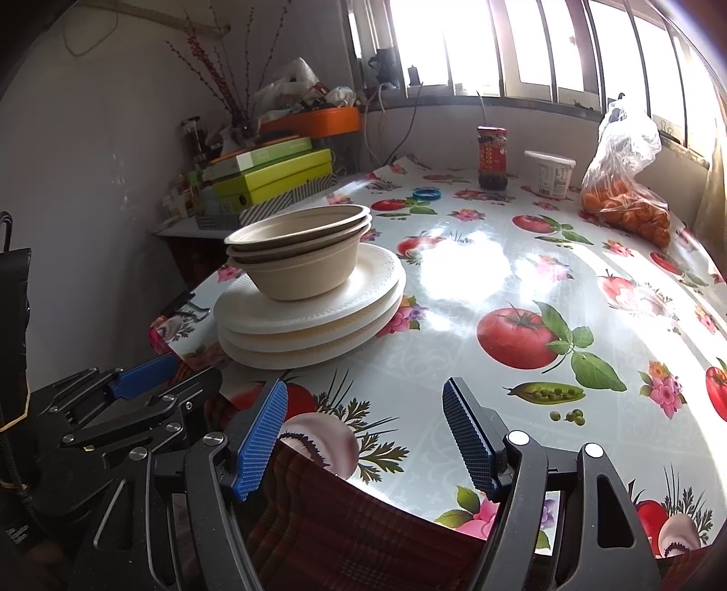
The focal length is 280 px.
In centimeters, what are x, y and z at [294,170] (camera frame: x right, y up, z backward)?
(-15.7, 31.9, -57.5)

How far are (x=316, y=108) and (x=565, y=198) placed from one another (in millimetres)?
656

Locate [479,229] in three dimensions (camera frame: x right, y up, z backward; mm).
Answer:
(158, 107, -344)

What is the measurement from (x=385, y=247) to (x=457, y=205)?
193 millimetres

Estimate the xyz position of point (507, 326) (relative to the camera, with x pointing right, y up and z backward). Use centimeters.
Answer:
(11.4, -1.4, -20.0)

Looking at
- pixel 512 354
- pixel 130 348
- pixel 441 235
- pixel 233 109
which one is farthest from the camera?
pixel 130 348

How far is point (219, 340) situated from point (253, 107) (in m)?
0.907

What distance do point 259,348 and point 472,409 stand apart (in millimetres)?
149

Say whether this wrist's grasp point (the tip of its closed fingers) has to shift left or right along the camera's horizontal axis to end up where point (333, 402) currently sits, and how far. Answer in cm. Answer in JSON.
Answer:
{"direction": "left", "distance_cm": 2.0}

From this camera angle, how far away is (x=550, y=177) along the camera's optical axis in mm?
424

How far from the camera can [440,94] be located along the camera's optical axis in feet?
1.888

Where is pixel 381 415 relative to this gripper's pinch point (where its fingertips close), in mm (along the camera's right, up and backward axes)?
(10, -27, -30)

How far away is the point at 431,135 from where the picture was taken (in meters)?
0.659

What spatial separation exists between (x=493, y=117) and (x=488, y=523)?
0.789 m

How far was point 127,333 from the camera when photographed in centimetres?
81.5

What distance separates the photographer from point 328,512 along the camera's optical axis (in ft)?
0.409

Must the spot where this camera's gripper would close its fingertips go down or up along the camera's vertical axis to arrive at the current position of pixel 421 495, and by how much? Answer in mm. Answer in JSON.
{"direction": "down", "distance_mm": 55}

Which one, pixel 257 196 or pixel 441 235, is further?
pixel 257 196

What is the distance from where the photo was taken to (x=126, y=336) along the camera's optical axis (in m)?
0.811

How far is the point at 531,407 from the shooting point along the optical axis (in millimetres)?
142

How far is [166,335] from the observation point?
26.1 centimetres

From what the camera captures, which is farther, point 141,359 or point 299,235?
point 141,359

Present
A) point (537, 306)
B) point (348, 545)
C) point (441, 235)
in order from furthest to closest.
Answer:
point (441, 235) → point (537, 306) → point (348, 545)

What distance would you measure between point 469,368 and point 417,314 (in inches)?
2.72

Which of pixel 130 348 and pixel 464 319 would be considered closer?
pixel 464 319

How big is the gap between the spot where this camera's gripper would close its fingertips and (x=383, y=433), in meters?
0.041

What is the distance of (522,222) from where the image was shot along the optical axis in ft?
1.166
